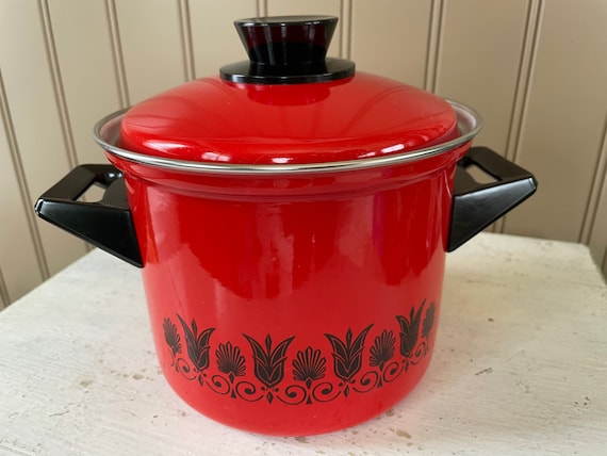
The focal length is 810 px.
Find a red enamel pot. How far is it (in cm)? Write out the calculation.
Location: (288, 226)
Edge pixels: (36, 209), (522, 200)
Size in the image = √((522 - 36)² + (209 - 200)²) = 486 px
Actual size ≈ 27.7 cm
Depth = focal length · actual size / size in the image = 810 · 27.7 / 486 = 46.2 cm
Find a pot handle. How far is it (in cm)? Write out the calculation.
Location: (94, 215)
Edge pixels: (58, 182), (142, 261)
Size in the image = √((142 - 58)² + (261 - 182)²) = 115 px
Actual size ≈ 6.9 cm
Depth = focal length · actual size / size in the image = 810 · 6.9 / 115 = 48.6 cm
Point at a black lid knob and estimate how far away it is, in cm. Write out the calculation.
Location: (286, 51)
Edge pixels: (220, 68), (351, 62)
Size in the image = √((351 - 220)² + (68 - 62)²) = 131 px
Actual size ≈ 7.8 cm
Depth = focal length · actual size / size in the image = 810 · 7.8 / 131 = 48.2 cm
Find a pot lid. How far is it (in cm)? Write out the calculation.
Location: (286, 106)
Edge pixels: (124, 115), (472, 115)
Size in the image = 472 - 124 = 348 px
Actual size ≈ 19.4 cm
Depth = focal length · actual size / size in the image = 810 · 19.4 / 348 = 45.2 cm
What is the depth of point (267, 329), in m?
0.46
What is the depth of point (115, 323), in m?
0.61
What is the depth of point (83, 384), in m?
0.54
